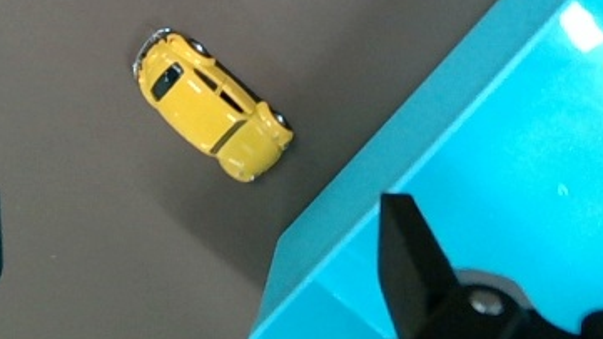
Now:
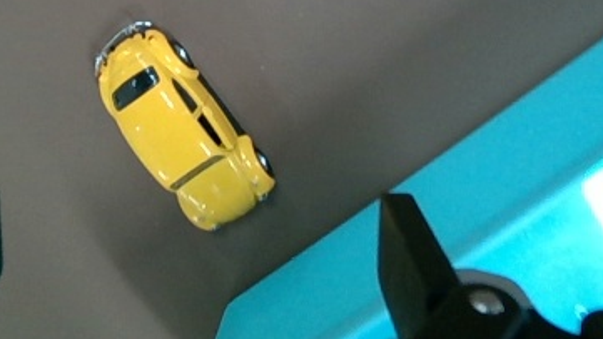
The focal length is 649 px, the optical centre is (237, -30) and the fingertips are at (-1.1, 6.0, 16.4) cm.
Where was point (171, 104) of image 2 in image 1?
[197, 88]
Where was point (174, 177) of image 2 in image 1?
[211, 144]
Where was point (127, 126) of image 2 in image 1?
[167, 112]
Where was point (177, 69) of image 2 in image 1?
[197, 60]
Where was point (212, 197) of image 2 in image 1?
[246, 155]
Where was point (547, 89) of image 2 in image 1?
[491, 16]
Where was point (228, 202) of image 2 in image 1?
[259, 157]
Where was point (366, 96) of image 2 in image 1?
[350, 51]
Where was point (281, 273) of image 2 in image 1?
[314, 205]
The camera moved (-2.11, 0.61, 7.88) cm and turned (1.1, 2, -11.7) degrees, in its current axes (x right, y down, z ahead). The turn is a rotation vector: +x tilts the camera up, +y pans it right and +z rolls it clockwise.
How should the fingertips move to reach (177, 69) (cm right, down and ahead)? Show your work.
Same point in image 1: (197, 60)
Lens distortion: small
Without the rotation = (197, 60) rotated by (-1.1, -2, 11.7) degrees = (155, 61)
Parallax in x = 155 - 177 = -22 px
Pixels from centre = 155 - 237 = -82 px
Depth = (focal length * move right - pixels from centre * move ahead) / parallax = (649 * (-2.11) - (-82) * 7.88) / (-22) = (-1369.39 - (-646.16)) / (-22) = -723.23 / (-22) = 32.9 cm
Right of the camera = (x - centre x) * depth / focal length = (177 - 237) * 32.9 / 649 = -3.0 cm
Down from the camera = (y - centre y) * depth / focal length = (69 - (-30)) * 32.9 / 649 = 5.0 cm
From the fingertips = (right, down, depth) - fingertips = (-3.0, 5.0, 32.9) - (-1.1, 6.0, 16.4) = (-1.9, -1.0, 16.5) cm
If I closed now, would that point be between the fingertips? no
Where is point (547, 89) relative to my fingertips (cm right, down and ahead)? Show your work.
Same point in image 1: (491, 16)
Lens distortion: small
Without the rotation = (491, 16) rotated by (-1.1, -2, 11.7) degrees = (450, 76)
Parallax in x = 450 - 547 = -97 px
Pixels from centre = 450 - 237 = 213 px
Depth = (focal length * move right - pixels from centre * move ahead) / parallax = (649 * (-2.11) - 213 * 7.88) / (-97) = (-1369.39 - 1678.44) / (-97) = -3047.83 / (-97) = 31.4 cm
Right of the camera = (x - centre x) * depth / focal length = (547 - 237) * 31.4 / 649 = 15.0 cm
Down from the camera = (y - centre y) * depth / focal length = (89 - (-30)) * 31.4 / 649 = 5.8 cm
From the fingertips = (right, down, depth) - fingertips = (15.0, 5.8, 31.4) - (-1.1, 6.0, 16.4) = (16.1, -0.2, 15.0) cm
If I closed now, would that point be between the fingertips? no
